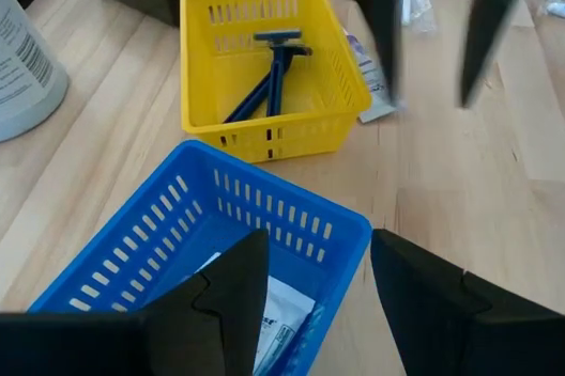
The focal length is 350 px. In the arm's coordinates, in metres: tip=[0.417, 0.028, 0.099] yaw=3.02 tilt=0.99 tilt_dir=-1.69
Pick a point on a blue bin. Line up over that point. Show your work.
Blue bin: pixel (226, 229)
Going straight down, the gripper lands at: (314, 312)
Error right in the image: about -0.053 m
Error up in the image: about 0.061 m
Image right, in the arm's axes = (cos(yaw), sin(yaw)) = (cos(3.02), sin(3.02)) = (-0.993, 0.121)
Image up, in the arm's axes = (-sin(yaw), cos(yaw)) = (-0.121, -0.993)
Move = error right * image right + error up * image up = -0.053 * (-0.993, 0.121) + 0.061 * (-0.121, -0.993) = (0.045, -0.067) m
New position = tip + move = (0.417, 0.028) + (0.045, -0.067) = (0.462, -0.039) m
Length of the move = sqrt(0.045^2 + (-0.067)^2) = 0.081 m
Lined up before moving (within 0.02 m)? 0.081 >= 0.02, so no
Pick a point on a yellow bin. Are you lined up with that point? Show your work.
Yellow bin: pixel (234, 79)
Going straight down, the gripper lands at: (314, 312)
Error right in the image: about -0.059 m
Error up in the image: about 0.201 m
Image right, in the arm's axes = (cos(yaw), sin(yaw)) = (cos(3.02), sin(3.02)) = (-0.993, 0.121)
Image up, in the arm's axes = (-sin(yaw), cos(yaw)) = (-0.121, -0.993)
Move = error right * image right + error up * image up = -0.059 * (-0.993, 0.121) + 0.201 * (-0.121, -0.993) = (0.034, -0.207) m
New position = tip + move = (0.417, 0.028) + (0.034, -0.207) = (0.451, -0.179) m
Length of the move = sqrt(0.034^2 + (-0.207)^2) = 0.210 m
Lined up (within 0.02 m)? 0.210 >= 0.02, so no
